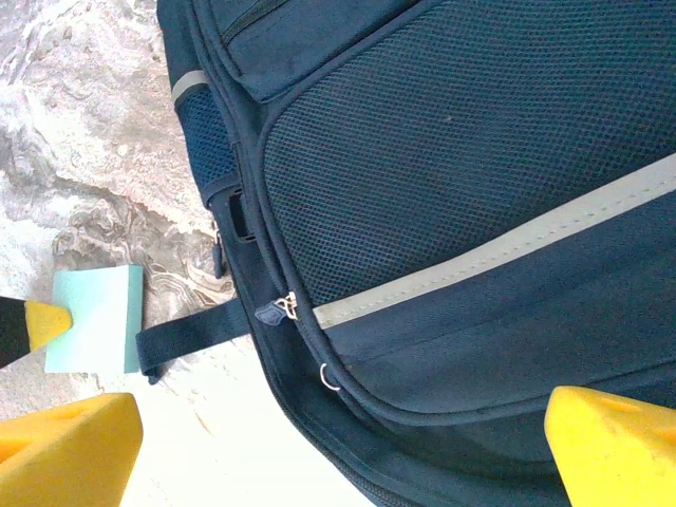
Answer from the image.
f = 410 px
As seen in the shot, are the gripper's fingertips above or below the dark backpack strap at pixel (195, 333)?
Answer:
Below
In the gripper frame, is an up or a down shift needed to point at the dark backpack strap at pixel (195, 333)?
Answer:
Down
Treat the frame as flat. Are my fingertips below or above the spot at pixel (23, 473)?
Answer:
Above
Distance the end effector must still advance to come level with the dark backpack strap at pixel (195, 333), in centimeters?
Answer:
Around 15.1 cm
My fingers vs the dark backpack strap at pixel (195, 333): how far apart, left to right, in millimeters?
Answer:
Left: 96 mm
